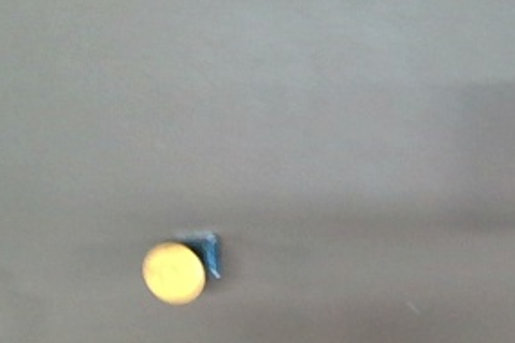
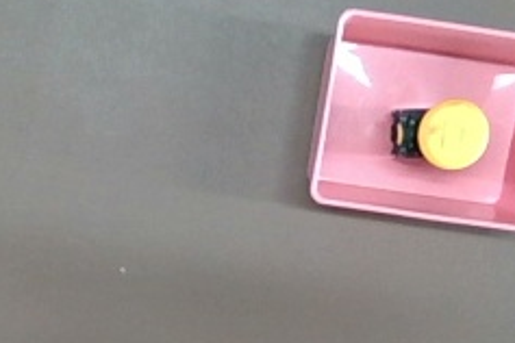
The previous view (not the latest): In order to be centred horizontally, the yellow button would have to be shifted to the right.
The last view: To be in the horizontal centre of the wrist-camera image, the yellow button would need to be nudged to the left.
